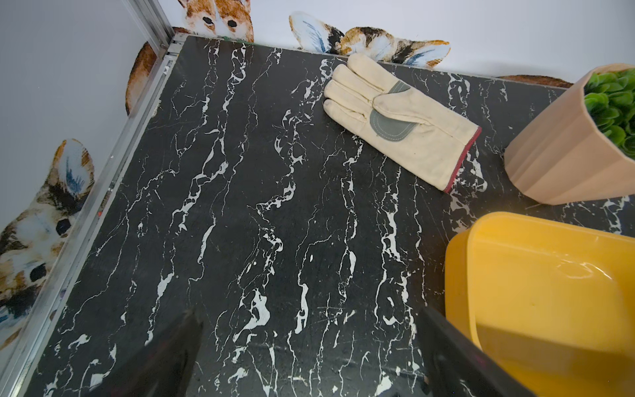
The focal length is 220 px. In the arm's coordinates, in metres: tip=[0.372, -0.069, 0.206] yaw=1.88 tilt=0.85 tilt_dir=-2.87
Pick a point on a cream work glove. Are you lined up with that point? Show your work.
Cream work glove: pixel (384, 110)
Going straight down, the gripper lands at: (302, 300)
Offset right in the image ≈ 0.125 m
Offset up in the image ≈ 0.255 m
Image right, in the arm's axes = (cos(yaw), sin(yaw)) = (cos(1.88), sin(1.88)) = (-0.304, 0.953)
Image up, in the arm's axes = (-sin(yaw), cos(yaw)) = (-0.953, -0.304)
Move = offset right × image right + offset up × image up = 0.125 × (-0.304, 0.953) + 0.255 × (-0.953, -0.304) = (-0.281, 0.042) m
New position = tip + move = (0.372, -0.069) + (-0.281, 0.042) = (0.091, -0.027) m
Length of the move = √((-0.281)² + 0.042²) = 0.284 m
Lined up (within 0.02 m)? 0.284 ≥ 0.02, so no
